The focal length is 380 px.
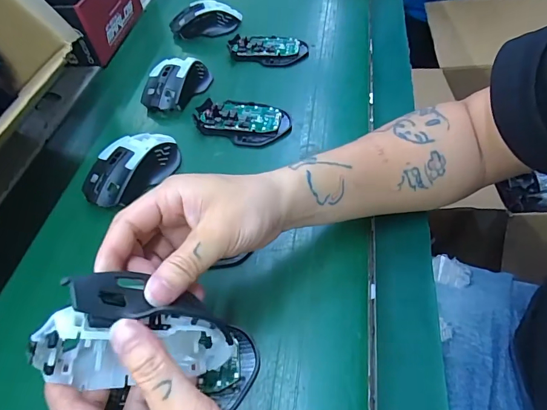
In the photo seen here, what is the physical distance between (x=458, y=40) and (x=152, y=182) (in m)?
0.658

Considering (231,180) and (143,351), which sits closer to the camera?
(143,351)

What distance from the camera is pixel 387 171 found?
0.314 metres

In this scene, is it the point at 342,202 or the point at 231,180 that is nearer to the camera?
the point at 231,180

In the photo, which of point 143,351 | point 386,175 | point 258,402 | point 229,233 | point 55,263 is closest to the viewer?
point 143,351

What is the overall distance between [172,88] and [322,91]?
197mm

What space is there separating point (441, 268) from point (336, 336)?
241mm

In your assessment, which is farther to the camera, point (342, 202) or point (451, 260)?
point (451, 260)

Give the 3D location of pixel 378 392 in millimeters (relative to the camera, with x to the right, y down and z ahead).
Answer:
(77, 138, 282)

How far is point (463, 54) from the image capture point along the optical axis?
29.44 inches

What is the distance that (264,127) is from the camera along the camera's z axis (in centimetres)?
45.6

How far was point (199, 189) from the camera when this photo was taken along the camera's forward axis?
9.87 inches

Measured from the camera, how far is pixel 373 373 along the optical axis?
29.0cm

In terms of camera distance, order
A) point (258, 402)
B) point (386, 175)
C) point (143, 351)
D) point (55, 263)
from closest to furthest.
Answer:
point (143, 351), point (258, 402), point (386, 175), point (55, 263)

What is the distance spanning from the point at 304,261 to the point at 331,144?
5.92 inches

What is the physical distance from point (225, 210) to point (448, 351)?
320 mm

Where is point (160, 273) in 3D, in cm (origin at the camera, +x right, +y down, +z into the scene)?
(-6.7, 4.1, 23.0)

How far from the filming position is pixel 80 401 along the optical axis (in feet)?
0.703

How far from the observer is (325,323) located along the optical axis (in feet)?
1.026

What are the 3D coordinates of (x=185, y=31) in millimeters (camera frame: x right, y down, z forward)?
(-138, -272, 604)

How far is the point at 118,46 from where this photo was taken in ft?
2.005

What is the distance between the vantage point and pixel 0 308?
0.346 metres

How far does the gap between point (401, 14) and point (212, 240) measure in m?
0.685
